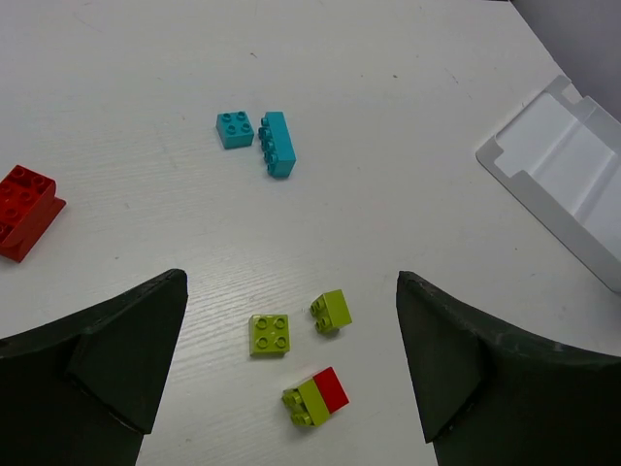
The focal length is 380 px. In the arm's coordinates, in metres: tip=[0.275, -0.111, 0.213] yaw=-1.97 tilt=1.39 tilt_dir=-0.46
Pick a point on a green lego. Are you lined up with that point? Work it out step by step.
Green lego: pixel (331, 311)
Where the gripper would land, going straight down: (224, 364)
Error right in the image ~ 0.084 m
Error up in the image ~ 0.044 m
Image right, in the arm's axes = (cos(yaw), sin(yaw)) = (cos(-1.97), sin(-1.97)) = (-0.389, -0.921)
Image up, in the arm's axes = (-sin(yaw), cos(yaw)) = (0.921, -0.389)
Move = error right * image right + error up * image up = 0.084 * (-0.389, -0.921) + 0.044 * (0.921, -0.389) = (0.008, -0.094) m
New position = tip + move = (0.275, -0.111) + (0.008, -0.094) = (0.283, -0.205) m
Distance to move = sqrt(0.008**2 + (-0.094)**2) = 0.094 m
Lined up (within 0.02 m)? 0.094 >= 0.02, so no
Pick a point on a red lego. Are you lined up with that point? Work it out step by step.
Red lego: pixel (29, 204)
Where the gripper would land, going straight down: (224, 364)
Error right in the image ~ -0.166 m
Error up in the image ~ 0.103 m
Image right, in the arm's axes = (cos(yaw), sin(yaw)) = (cos(-1.97), sin(-1.97)) = (-0.389, -0.921)
Image up, in the arm's axes = (-sin(yaw), cos(yaw)) = (0.921, -0.389)
Move = error right * image right + error up * image up = -0.166 * (-0.389, -0.921) + 0.103 * (0.921, -0.389) = (0.159, 0.113) m
New position = tip + move = (0.275, -0.111) + (0.159, 0.113) = (0.434, 0.002) m
Distance to move = sqrt(0.159**2 + 0.113**2) = 0.195 m
Lined up (within 0.02 m)? 0.195 >= 0.02, so no
